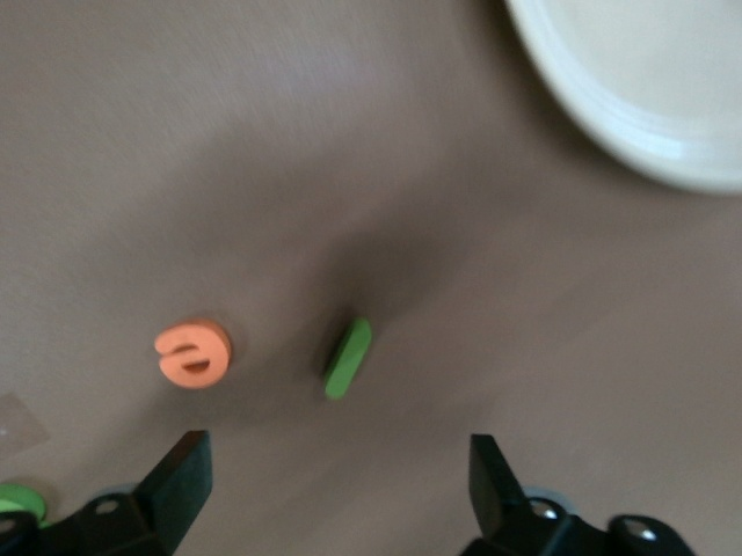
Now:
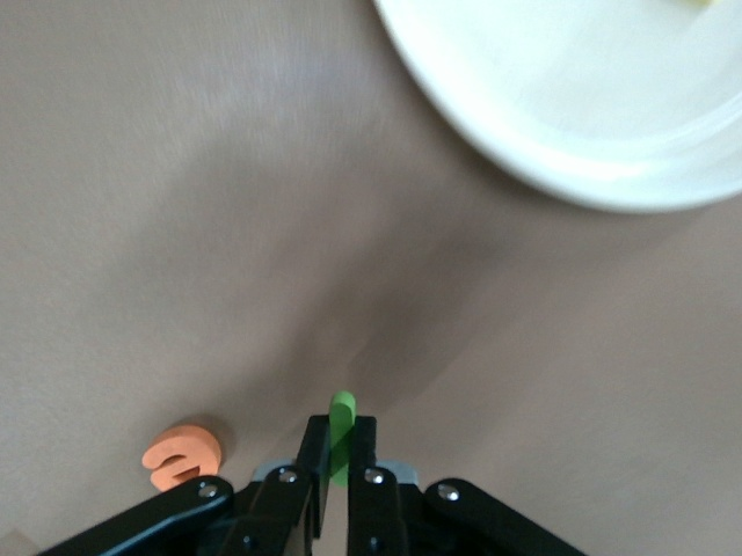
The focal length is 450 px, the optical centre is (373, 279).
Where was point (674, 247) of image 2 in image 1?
[694, 235]
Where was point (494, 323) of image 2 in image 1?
[515, 275]
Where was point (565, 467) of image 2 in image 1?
[549, 428]
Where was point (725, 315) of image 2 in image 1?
[725, 311]
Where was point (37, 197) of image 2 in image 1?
[99, 53]
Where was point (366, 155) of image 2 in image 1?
[432, 82]
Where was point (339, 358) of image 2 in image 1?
[363, 279]
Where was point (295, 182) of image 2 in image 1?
[358, 93]
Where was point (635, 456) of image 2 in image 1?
[615, 430]
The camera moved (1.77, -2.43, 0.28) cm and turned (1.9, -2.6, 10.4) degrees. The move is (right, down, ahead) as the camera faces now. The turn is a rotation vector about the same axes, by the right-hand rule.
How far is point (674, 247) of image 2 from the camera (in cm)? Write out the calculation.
In image 1: (694, 235)
Lens distortion: small
Corrected for the turn = (694, 235) rotated by (-1.9, 2.6, -10.4) degrees = (712, 188)
Parallax in y = 188 - 247 = -59 px
Pixels from centre = 188 - 279 = -91 px
Depth = (focal length · move down - pixels from centre · move ahead) / parallax = (450 · (-2.43) - (-91) · 0.28) / (-59) = (-1093.5 - (-25.48)) / (-59) = -1068.02 / (-59) = 18.1 cm
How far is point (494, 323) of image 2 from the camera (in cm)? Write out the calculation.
In image 1: (515, 275)
Lens distortion: small
Corrected for the turn = (515, 275) rotated by (-1.9, 2.6, -10.4) degrees = (536, 262)
Parallax in y = 262 - 323 = -61 px
Pixels from centre = 262 - 279 = -17 px
Depth = (focal length · move down - pixels from centre · move ahead) / parallax = (450 · (-2.43) - (-17) · 0.28) / (-61) = (-1093.5 - (-4.76)) / (-61) = -1088.74 / (-61) = 17.8 cm
